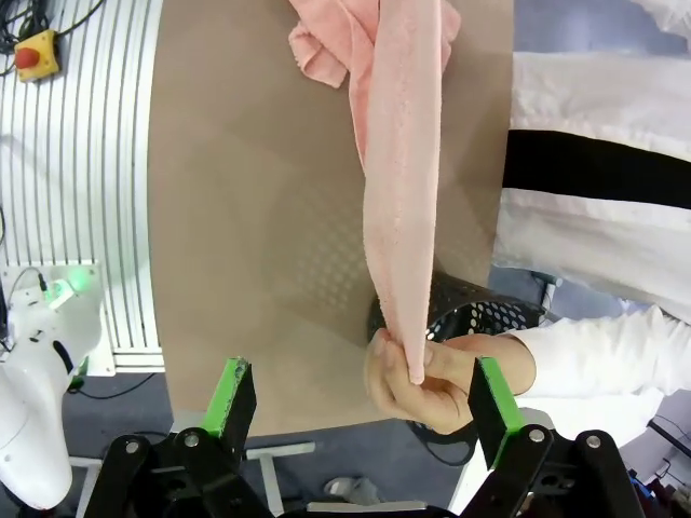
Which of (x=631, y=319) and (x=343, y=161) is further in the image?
(x=343, y=161)

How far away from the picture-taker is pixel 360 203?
60.3cm

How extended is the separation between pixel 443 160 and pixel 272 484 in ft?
5.570

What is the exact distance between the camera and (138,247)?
0.651m

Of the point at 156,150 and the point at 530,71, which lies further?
the point at 530,71

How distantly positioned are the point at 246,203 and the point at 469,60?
1.442ft

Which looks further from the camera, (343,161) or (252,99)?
(343,161)

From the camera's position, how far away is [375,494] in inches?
72.94

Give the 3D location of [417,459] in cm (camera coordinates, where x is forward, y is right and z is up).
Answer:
(209.4, 41.7, -114.8)

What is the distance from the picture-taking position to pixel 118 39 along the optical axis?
0.527 metres

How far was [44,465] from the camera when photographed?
34.8 cm

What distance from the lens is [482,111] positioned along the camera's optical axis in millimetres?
612

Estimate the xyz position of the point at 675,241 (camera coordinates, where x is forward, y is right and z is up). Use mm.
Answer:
(365, 414, 31)

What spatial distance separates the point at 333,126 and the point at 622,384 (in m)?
0.528

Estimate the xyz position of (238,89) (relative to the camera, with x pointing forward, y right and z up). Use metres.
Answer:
(0.503, -0.155, 0.252)

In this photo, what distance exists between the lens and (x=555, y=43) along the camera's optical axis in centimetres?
153.5

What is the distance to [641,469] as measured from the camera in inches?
119.77

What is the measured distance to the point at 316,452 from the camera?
6.149 feet

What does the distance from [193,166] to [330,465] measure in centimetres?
187.3

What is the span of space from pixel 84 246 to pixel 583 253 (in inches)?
34.01

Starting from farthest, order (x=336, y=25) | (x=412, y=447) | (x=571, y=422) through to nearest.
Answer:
(x=412, y=447) > (x=571, y=422) > (x=336, y=25)

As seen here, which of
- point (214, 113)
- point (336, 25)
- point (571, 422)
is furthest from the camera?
point (571, 422)

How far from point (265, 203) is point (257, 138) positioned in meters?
0.097
